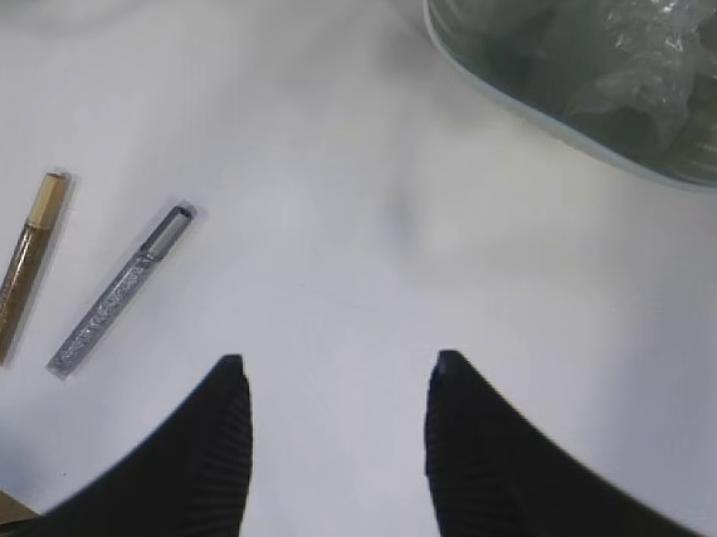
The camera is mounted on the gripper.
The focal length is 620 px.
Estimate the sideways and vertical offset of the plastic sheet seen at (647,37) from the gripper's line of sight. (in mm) 136 mm right and 43 mm up
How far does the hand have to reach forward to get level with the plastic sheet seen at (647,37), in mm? about 173 mm
